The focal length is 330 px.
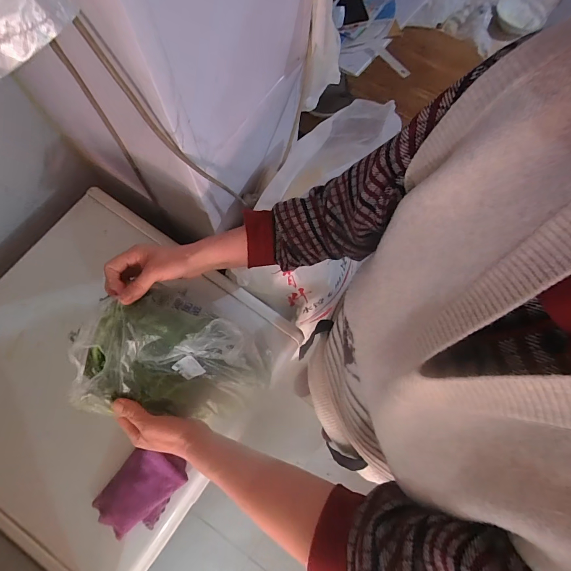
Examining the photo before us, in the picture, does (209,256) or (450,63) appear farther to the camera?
(450,63)

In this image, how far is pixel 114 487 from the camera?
20.86 inches

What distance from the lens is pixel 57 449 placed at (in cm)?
58.8

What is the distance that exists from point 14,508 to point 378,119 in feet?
3.118

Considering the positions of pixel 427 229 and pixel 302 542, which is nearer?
pixel 427 229

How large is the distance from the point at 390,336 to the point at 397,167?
0.493 ft

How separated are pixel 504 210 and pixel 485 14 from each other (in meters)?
1.571

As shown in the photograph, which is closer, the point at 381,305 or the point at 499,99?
the point at 499,99

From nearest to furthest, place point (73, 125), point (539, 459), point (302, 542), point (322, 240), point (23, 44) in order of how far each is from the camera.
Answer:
point (539, 459) → point (23, 44) → point (302, 542) → point (322, 240) → point (73, 125)

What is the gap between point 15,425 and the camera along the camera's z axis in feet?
1.907

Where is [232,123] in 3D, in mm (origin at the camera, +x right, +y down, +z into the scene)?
(-110, -339, 685)

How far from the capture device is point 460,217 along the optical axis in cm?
23.7

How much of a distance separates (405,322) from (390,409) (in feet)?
0.238

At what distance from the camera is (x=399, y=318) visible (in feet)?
0.932

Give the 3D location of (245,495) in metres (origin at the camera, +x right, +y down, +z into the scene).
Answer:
(-0.046, 0.241, 0.377)

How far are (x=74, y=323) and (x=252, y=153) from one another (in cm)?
47.2

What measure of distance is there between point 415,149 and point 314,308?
503 millimetres

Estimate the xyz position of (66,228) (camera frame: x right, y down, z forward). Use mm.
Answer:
(-443, -116, 664)

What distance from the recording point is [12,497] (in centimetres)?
54.4

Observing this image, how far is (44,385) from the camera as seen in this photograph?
2.000ft

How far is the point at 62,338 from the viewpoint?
2.059ft

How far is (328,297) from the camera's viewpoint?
764 millimetres

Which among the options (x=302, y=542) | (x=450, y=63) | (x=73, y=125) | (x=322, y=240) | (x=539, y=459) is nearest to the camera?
(x=539, y=459)
